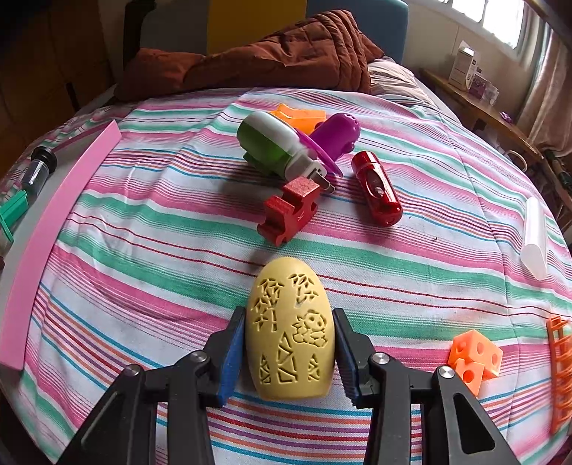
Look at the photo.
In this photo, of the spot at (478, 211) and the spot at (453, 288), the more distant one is the spot at (478, 211).
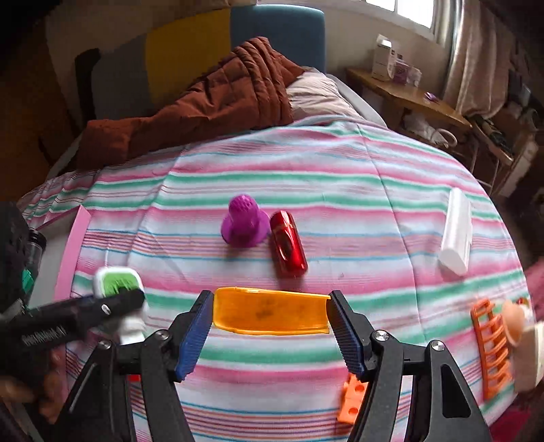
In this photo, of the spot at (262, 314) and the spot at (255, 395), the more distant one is the spot at (255, 395).
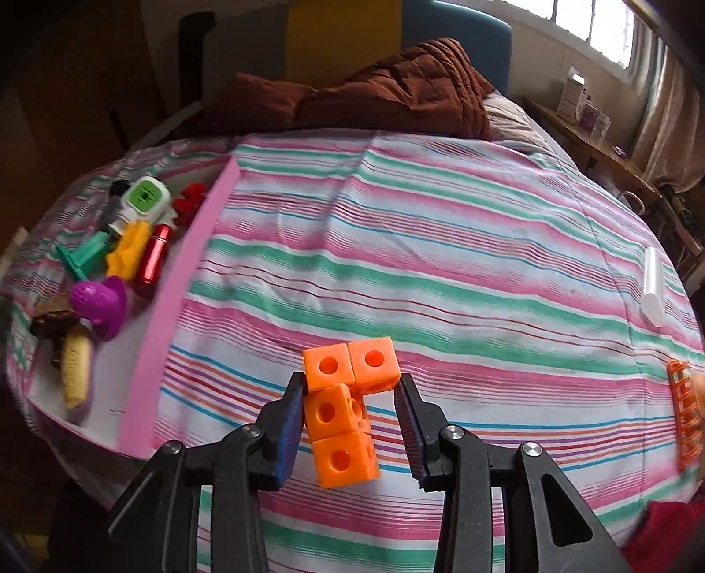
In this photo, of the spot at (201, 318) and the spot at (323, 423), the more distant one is the spot at (201, 318).
